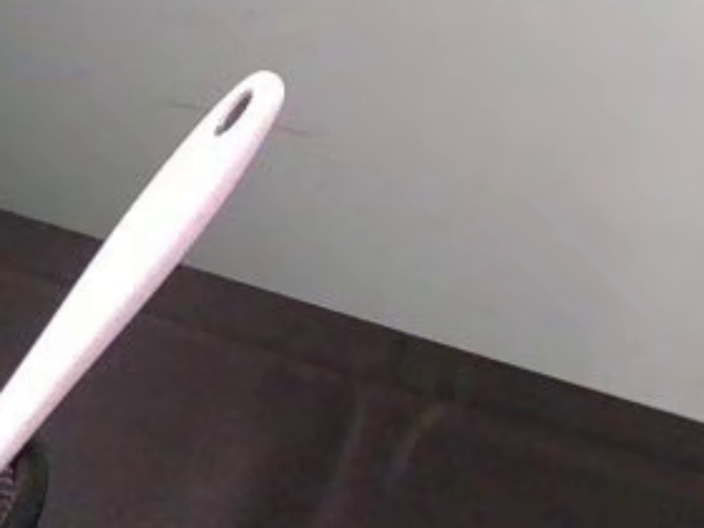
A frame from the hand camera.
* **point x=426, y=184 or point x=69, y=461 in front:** point x=69, y=461
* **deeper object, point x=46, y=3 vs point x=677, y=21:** point x=46, y=3
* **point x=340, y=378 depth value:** 402 mm
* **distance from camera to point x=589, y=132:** 679 mm
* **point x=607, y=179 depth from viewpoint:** 693 mm
